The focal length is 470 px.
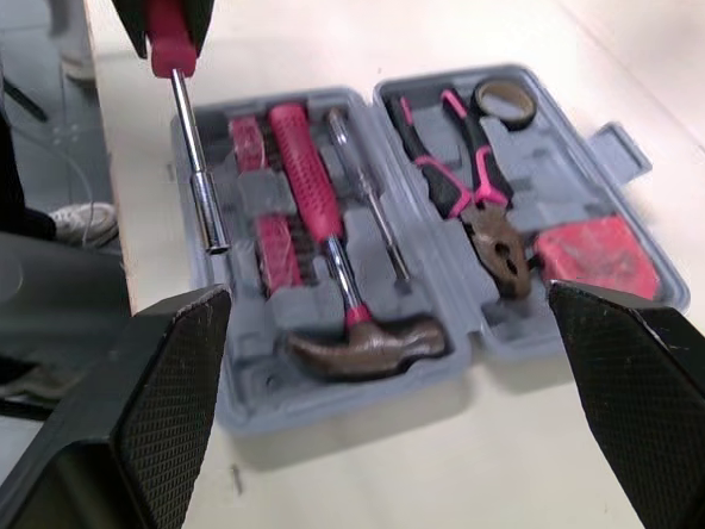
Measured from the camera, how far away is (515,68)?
1.074 feet

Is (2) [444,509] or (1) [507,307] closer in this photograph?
(2) [444,509]

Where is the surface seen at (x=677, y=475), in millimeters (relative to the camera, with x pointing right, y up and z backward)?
(46, -30, -66)

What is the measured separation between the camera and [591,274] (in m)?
0.24

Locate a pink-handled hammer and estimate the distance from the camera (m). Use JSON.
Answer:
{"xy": [325, 224], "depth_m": 0.251}

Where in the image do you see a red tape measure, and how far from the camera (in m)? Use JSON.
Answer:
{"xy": [598, 254], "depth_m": 0.246}

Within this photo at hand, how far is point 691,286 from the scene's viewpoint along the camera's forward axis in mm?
259

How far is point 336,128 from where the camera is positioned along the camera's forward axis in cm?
29.4

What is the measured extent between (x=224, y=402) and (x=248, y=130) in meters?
0.16

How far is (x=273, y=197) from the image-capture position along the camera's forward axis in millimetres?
262

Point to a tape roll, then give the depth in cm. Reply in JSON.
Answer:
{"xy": [499, 97], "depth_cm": 32.3}

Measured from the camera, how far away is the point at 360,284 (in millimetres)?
238

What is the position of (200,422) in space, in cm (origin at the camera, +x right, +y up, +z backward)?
(-2.6, -2.7, -8.0)

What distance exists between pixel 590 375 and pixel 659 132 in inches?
12.40

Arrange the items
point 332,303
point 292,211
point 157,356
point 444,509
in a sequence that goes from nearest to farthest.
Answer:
point 157,356 < point 444,509 < point 332,303 < point 292,211

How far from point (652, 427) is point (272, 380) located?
16.7 cm

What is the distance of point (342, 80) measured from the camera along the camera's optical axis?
333 millimetres

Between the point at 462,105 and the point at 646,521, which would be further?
the point at 462,105

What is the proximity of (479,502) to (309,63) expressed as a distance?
29.8 cm

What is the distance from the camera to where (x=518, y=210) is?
270 mm
